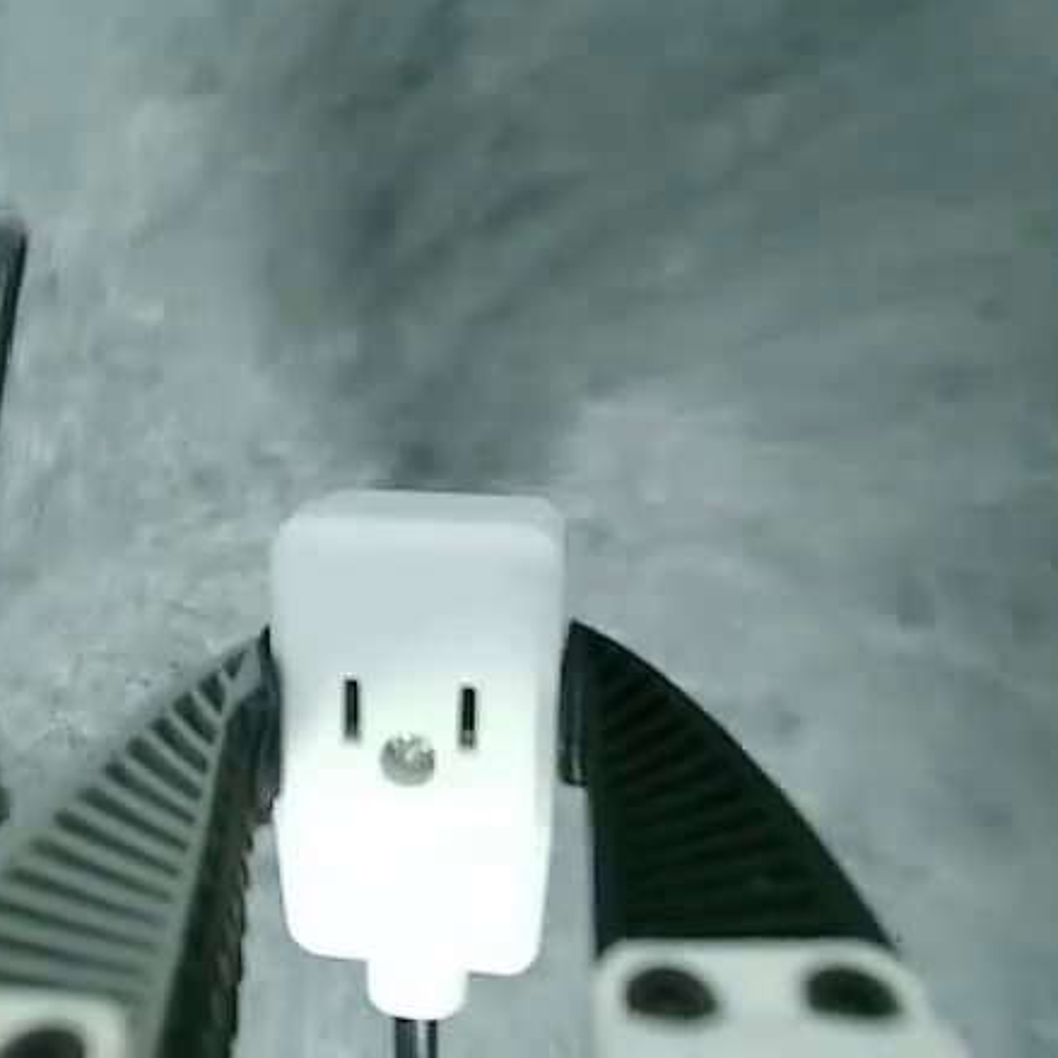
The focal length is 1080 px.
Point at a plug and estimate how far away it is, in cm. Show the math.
Pixel: (420, 618)
Edges: (283, 756), (555, 756)
Span in pixels = 555 - 283 = 272 px
Physical span ≈ 3.0 cm
Depth = focal length · physical span / span in pixels = 1080 · 3.0 / 272 = 11.9 cm
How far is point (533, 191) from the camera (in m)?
0.156
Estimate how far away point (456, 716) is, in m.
0.116
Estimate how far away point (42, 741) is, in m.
0.190
